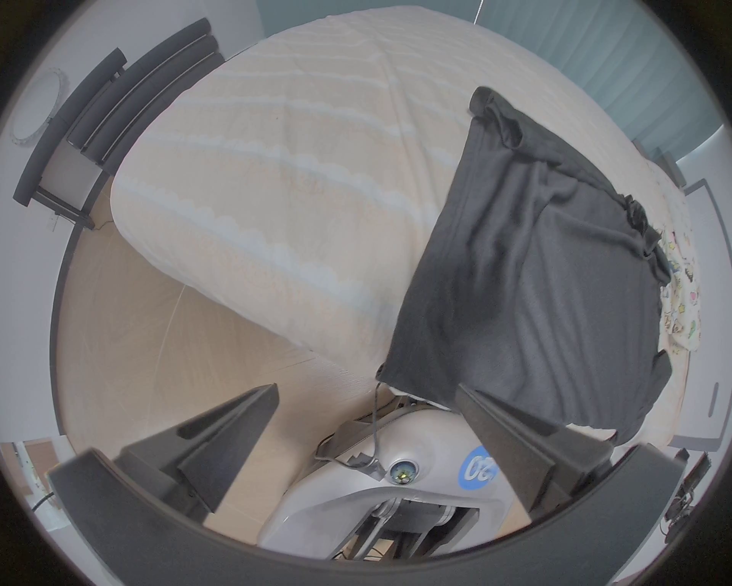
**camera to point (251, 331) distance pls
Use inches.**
About 21.9 in.

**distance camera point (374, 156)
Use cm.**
About 14.1 cm from the camera.

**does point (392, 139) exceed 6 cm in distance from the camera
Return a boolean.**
True

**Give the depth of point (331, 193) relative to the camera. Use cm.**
The depth is 13.4 cm.

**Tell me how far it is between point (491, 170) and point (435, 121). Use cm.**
Around 7.8 cm.

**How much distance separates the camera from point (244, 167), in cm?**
Approximately 13.6 cm.

